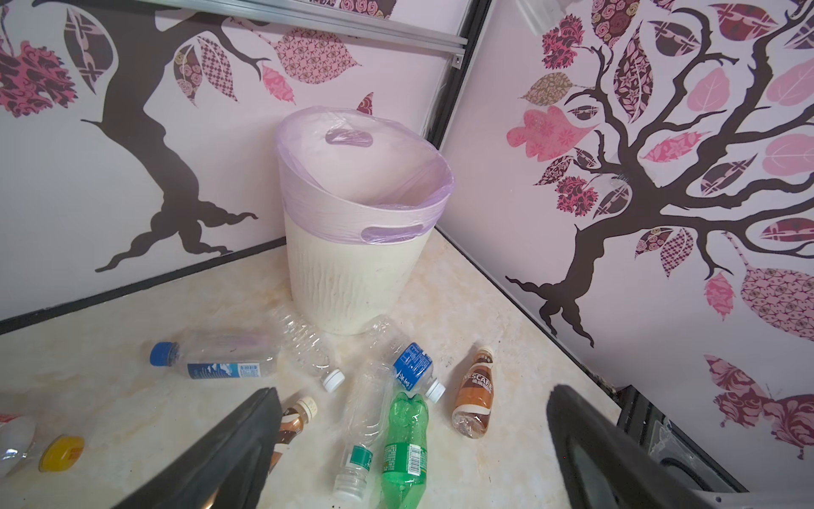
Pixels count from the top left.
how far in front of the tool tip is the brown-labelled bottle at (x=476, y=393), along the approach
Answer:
The along-axis distance from the fingertips to the brown-labelled bottle at (x=476, y=393) works out to 25.6 cm.
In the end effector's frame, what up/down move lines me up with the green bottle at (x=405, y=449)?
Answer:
For the arm to point straight at the green bottle at (x=405, y=449), its up/down shift in the end effector's frame is 32.4 cm down.
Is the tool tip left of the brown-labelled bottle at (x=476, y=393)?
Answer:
Yes
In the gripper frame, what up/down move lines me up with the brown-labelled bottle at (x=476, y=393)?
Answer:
The gripper's vertical error to the brown-labelled bottle at (x=476, y=393), expressed in its own frame, is 33.5 cm down.
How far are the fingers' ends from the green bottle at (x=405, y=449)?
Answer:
The Euclidean distance from the gripper fingertips to the green bottle at (x=405, y=449) is 36.4 cm.
